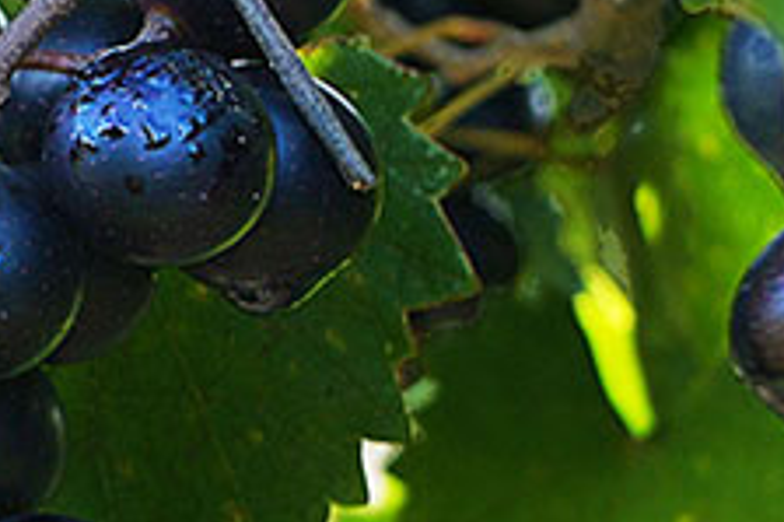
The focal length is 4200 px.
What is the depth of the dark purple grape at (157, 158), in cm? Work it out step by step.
Endpoints: (43, 157), (274, 157)
Actual span ≈ 2.3 cm
Span in pixels = 274 - 43 = 231 px
Distance = focal length * actual span / span in pixels = 4200 * 2.3 / 231 = 41.8 cm
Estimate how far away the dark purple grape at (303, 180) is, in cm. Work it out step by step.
Endpoints: (318, 81), (268, 313)
Actual span ≈ 2.5 cm
Span in pixels = sqrt((318 - 268)^2 + (313 - 81)^2) = 237 px
Distance = focal length * actual span / span in pixels = 4200 * 2.5 / 237 = 44.3 cm
